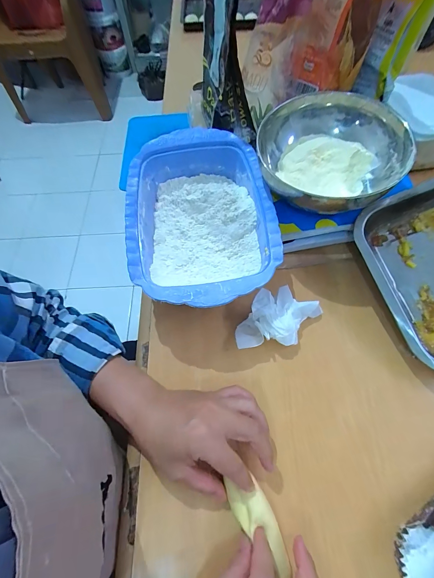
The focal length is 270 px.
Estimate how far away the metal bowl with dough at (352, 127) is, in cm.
33.2
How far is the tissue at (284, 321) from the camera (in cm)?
31.4
